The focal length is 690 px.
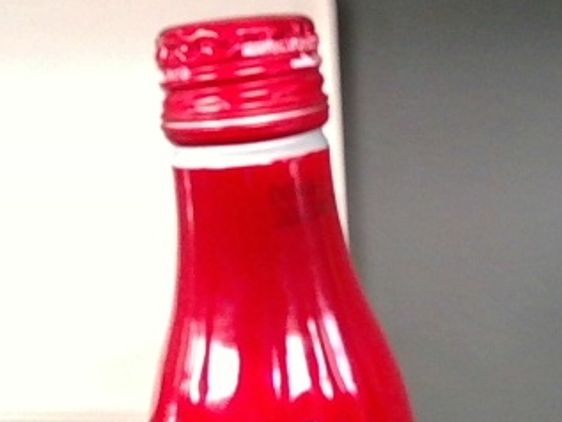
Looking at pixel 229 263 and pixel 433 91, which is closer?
pixel 229 263

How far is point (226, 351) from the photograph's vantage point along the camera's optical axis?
0.111m

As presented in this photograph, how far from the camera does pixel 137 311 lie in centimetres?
40.3

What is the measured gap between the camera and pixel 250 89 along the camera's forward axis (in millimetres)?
106

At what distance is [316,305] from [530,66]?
0.277 meters

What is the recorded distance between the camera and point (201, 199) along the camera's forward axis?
0.111 metres

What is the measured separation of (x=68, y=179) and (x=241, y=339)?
1.032 ft

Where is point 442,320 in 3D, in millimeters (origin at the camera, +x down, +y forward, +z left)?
(60, 369, -89)

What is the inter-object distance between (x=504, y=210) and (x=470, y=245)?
0.026 m

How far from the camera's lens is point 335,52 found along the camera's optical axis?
360 millimetres

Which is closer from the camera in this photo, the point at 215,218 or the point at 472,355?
the point at 215,218

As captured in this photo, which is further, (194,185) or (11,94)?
(11,94)

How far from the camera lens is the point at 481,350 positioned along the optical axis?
0.366 metres

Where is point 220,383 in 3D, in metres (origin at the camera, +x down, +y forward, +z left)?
(0.028, 0.111, 0.010)

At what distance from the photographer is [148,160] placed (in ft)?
1.278

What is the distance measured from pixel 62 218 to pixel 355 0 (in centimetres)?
20.6

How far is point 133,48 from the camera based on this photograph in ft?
1.256
